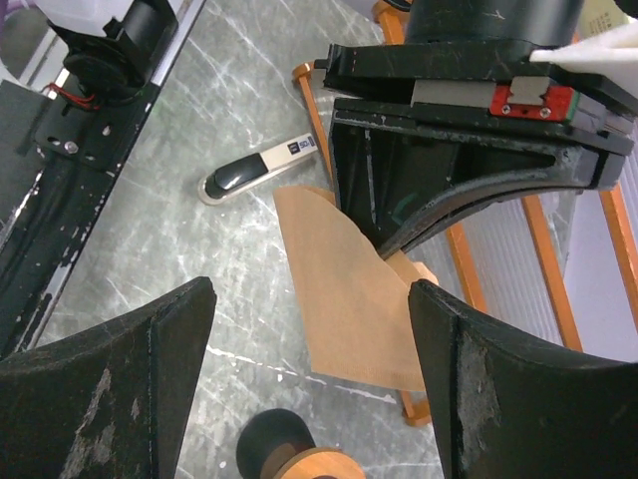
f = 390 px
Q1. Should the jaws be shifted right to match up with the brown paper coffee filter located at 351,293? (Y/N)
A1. Y

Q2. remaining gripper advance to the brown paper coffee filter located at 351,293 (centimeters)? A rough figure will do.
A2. 2 cm

